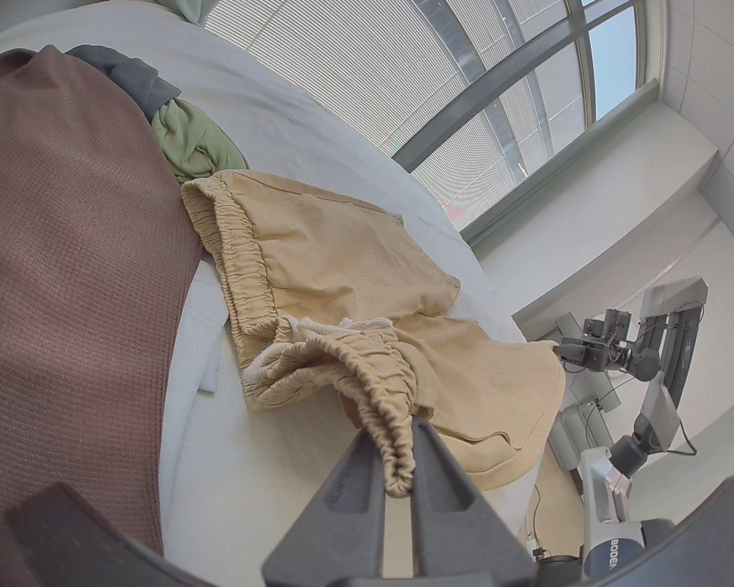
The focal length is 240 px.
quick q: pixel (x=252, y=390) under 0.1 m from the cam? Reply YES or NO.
NO.
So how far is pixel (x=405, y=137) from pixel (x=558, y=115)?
1.34 m.
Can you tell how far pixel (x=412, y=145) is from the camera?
1.37 m.
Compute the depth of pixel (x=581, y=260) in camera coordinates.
1.51 m.
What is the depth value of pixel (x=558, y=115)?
1.31 m.
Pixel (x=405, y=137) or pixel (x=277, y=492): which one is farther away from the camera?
Pixel (x=405, y=137).
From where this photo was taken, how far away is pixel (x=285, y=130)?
0.41 m.
